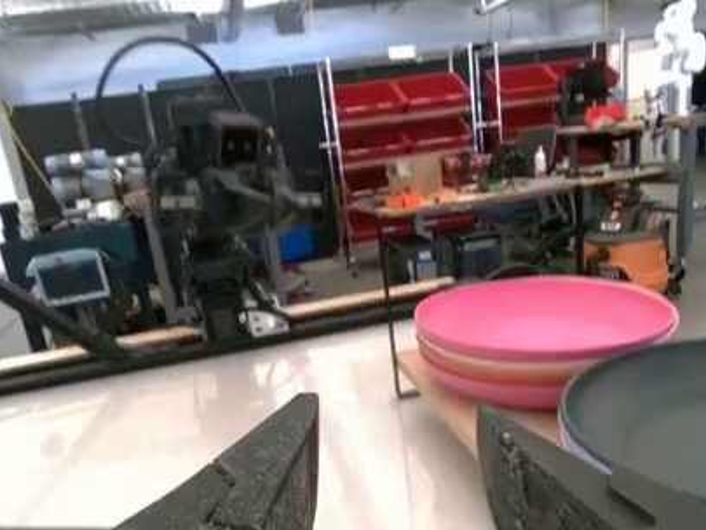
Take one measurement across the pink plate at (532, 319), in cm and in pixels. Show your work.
Real size ≈ 18.9 cm
Edge pixels: (415, 318), (677, 318)
Size in the image = 677 − 415 = 262 px
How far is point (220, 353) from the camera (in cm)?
72.3
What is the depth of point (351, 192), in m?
3.742
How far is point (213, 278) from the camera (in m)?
0.719
